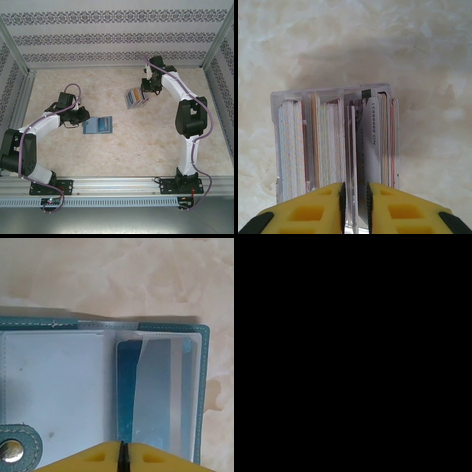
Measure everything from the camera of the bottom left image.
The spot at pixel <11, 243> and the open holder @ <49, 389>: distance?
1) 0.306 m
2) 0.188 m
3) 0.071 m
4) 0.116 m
3) 0.071 m
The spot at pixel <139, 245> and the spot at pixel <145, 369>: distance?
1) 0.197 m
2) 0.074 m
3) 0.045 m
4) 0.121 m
2) 0.074 m
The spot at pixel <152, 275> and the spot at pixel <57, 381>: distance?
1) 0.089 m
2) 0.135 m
1) 0.089 m
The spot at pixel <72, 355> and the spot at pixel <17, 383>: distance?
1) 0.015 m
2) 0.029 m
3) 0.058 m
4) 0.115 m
2) 0.029 m
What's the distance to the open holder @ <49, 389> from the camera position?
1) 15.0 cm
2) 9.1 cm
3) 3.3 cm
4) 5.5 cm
1) 15.0 cm
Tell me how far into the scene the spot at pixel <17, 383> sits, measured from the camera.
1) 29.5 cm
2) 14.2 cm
2) 14.2 cm
